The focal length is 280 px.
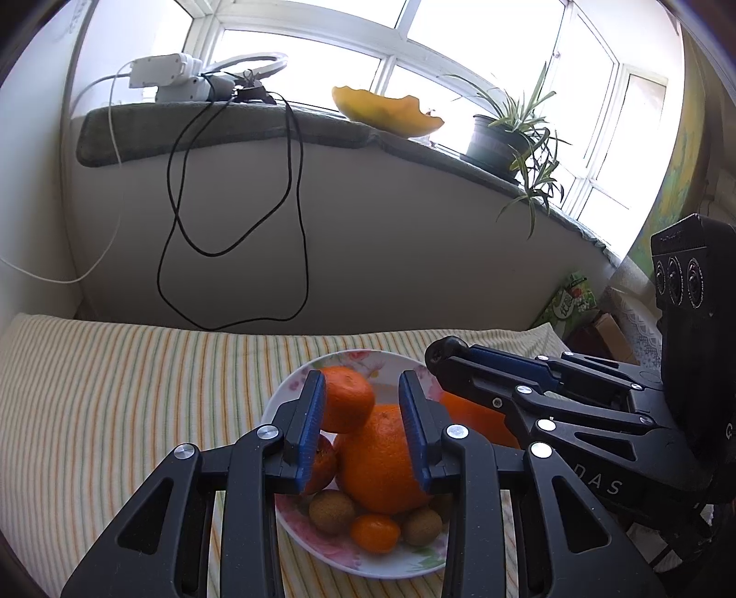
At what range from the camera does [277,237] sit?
38.0 centimetres

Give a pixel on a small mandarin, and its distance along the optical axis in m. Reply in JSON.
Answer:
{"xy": [375, 534], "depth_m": 0.113}

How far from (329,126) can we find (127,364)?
339 mm

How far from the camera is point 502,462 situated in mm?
65

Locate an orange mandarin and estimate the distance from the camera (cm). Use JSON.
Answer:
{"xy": [347, 398], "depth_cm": 12.8}

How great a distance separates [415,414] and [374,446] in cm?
6.2

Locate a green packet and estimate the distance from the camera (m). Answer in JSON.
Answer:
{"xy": [571, 299], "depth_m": 0.673}

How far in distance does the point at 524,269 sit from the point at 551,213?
0.520 feet

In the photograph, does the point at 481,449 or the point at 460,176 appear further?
the point at 460,176

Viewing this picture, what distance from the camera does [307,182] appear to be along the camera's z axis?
0.34m

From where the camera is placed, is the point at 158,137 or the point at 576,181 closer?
the point at 158,137

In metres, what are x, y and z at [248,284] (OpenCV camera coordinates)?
(-0.177, -0.033, 0.412)

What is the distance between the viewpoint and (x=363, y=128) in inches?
12.43

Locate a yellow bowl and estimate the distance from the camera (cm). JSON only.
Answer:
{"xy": [387, 111], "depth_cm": 31.3}

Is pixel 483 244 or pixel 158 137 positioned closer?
pixel 158 137

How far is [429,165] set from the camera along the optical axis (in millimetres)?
377

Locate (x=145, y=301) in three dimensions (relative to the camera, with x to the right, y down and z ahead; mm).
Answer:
(-349, -6, 358)

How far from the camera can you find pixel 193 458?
0.202ft

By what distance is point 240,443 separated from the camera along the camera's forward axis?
0.07m

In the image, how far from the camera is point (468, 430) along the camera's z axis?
0.08 metres

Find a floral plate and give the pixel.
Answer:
(350,566)

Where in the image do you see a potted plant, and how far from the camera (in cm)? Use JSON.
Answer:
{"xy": [502, 143], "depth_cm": 41.0}

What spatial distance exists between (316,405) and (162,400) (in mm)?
152
